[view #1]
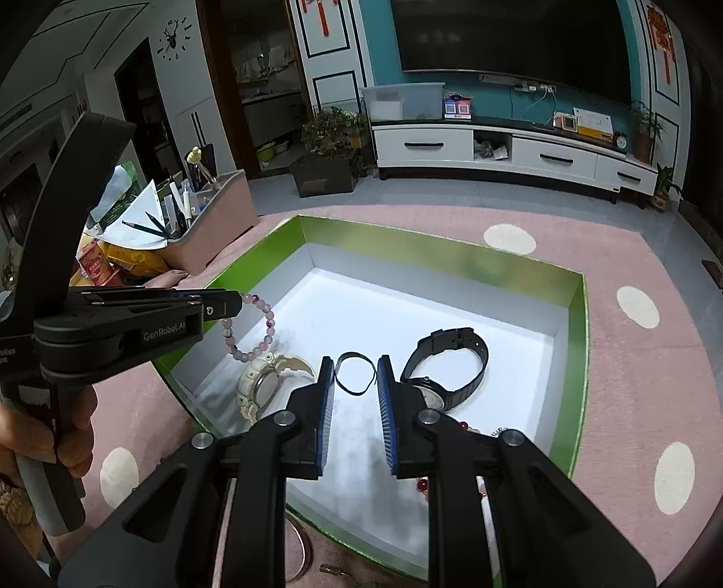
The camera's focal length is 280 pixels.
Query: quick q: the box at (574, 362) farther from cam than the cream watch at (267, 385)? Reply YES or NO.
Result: NO.
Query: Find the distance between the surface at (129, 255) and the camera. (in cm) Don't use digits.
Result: Thirty-two centimetres.
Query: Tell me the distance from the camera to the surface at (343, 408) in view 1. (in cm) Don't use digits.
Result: Nineteen centimetres.
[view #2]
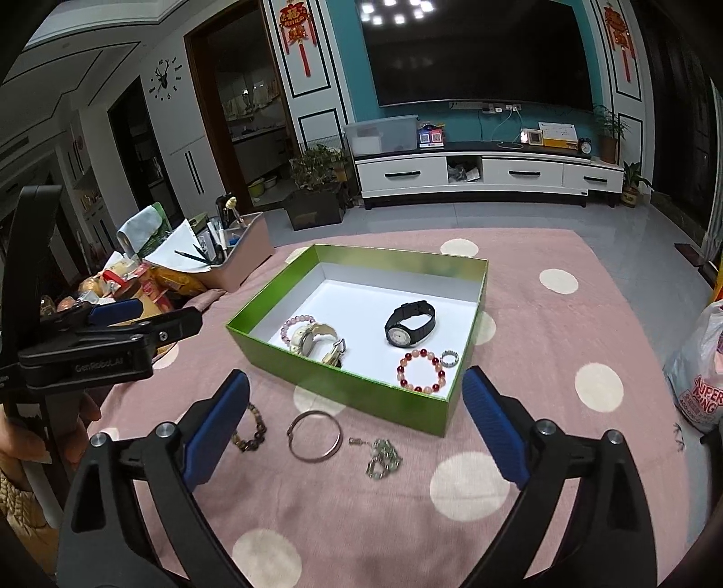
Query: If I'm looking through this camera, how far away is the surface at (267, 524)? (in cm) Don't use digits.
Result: Eighteen centimetres.
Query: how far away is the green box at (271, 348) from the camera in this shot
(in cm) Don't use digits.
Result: Twenty-eight centimetres.
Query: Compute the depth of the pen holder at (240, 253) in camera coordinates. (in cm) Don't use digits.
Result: Fifty-three centimetres.
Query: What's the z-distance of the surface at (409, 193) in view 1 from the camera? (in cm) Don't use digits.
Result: One hundred fifty centimetres.
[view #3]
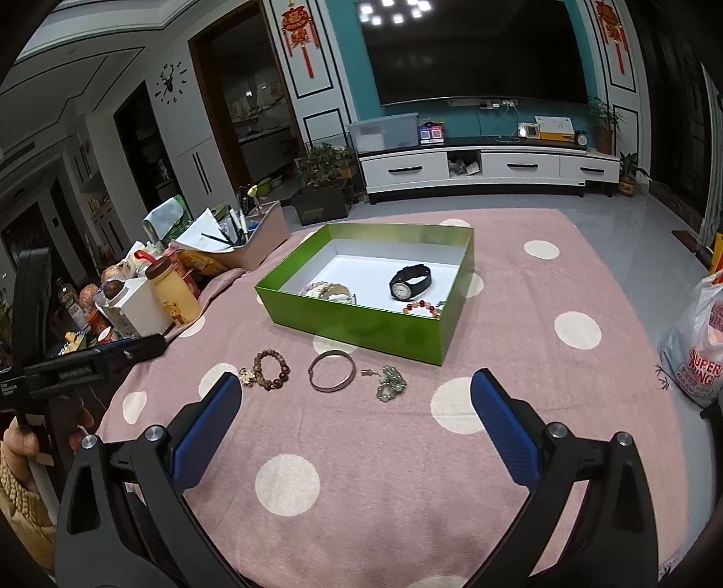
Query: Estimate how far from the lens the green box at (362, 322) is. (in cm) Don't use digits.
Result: Thirty-one centimetres.
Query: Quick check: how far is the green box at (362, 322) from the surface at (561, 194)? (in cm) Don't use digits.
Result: Two hundred nine centimetres.
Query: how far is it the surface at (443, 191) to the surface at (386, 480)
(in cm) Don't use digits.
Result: One hundred ninety-three centimetres.
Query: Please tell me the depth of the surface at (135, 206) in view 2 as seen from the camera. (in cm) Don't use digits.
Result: Two hundred sixty-nine centimetres.
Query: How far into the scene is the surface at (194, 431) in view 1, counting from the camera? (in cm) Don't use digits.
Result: Nineteen centimetres.
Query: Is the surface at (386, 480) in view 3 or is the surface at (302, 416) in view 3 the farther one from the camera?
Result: The surface at (302, 416) in view 3.
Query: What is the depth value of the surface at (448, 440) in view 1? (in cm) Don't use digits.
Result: Seven centimetres.
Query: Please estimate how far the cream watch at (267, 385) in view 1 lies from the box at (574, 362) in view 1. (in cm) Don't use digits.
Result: Twenty-one centimetres.
